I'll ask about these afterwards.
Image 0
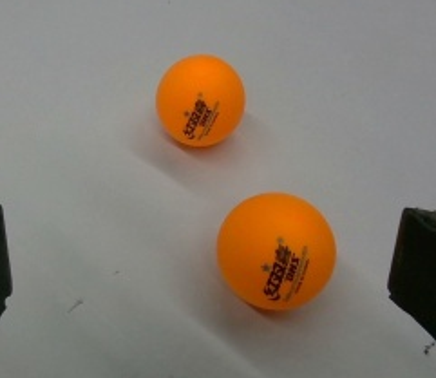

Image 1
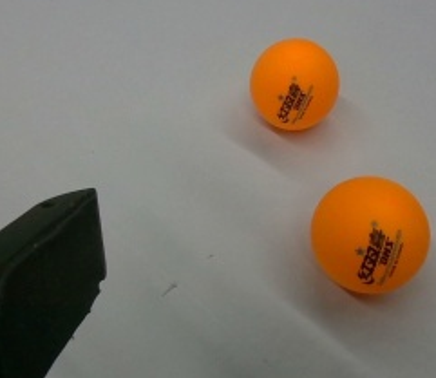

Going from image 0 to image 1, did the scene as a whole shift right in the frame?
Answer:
yes
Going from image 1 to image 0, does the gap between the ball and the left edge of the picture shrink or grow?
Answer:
shrink
